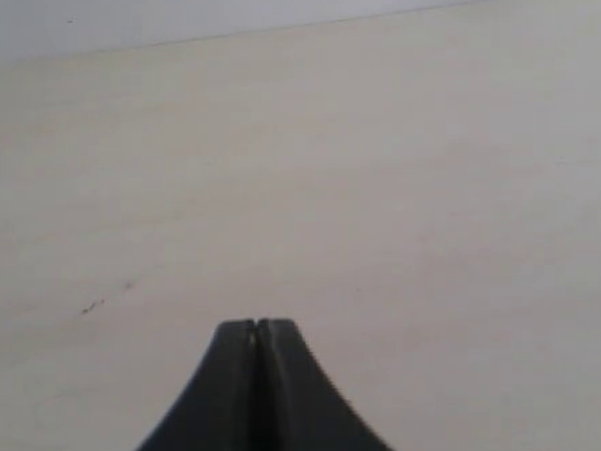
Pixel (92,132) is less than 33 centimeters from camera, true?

No

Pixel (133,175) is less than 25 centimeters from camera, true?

No

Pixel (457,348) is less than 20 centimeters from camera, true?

No

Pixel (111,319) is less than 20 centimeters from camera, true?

No

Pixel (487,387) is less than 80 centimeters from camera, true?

Yes

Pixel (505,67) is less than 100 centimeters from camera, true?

Yes

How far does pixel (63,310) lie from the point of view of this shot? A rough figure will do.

The depth is 36 centimeters.

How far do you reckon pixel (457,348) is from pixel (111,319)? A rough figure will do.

Looks like 18 centimeters.

